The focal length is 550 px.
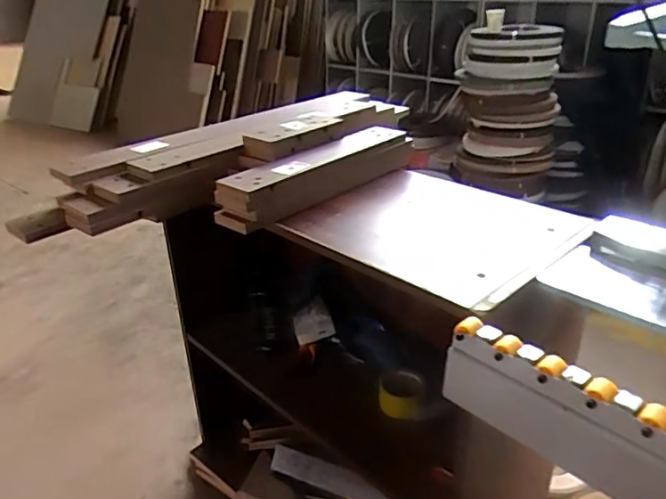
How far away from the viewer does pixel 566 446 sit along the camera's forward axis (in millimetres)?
535

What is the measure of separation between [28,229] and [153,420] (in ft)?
3.524

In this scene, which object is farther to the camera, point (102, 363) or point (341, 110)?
point (102, 363)

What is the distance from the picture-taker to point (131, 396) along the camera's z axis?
185.5cm

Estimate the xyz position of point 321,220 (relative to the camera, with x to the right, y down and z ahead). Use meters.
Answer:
(-0.018, -0.047, 0.886)

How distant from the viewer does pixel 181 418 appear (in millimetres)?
1774

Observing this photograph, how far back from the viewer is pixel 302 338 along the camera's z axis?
124.8 cm

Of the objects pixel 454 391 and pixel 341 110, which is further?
pixel 341 110

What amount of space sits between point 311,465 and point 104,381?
37.19 inches

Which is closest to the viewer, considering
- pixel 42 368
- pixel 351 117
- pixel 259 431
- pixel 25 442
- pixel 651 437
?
pixel 651 437

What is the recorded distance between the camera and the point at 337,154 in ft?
3.297

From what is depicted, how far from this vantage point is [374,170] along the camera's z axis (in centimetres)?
105.8

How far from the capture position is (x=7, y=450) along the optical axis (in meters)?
1.685

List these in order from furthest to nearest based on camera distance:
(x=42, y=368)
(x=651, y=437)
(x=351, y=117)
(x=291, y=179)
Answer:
(x=42, y=368)
(x=351, y=117)
(x=291, y=179)
(x=651, y=437)

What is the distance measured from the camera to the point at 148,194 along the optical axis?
862 millimetres

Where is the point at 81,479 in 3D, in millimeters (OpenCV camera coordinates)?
(-736, 673, 1598)

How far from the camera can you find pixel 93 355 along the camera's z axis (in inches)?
81.23

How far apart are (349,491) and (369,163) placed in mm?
770

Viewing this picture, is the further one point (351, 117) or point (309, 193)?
point (351, 117)

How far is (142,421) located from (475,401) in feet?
4.668

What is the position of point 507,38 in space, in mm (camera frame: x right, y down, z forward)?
(852, -1031, 2676)

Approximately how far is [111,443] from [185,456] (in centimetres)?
26.1

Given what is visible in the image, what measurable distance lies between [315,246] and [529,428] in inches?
15.92
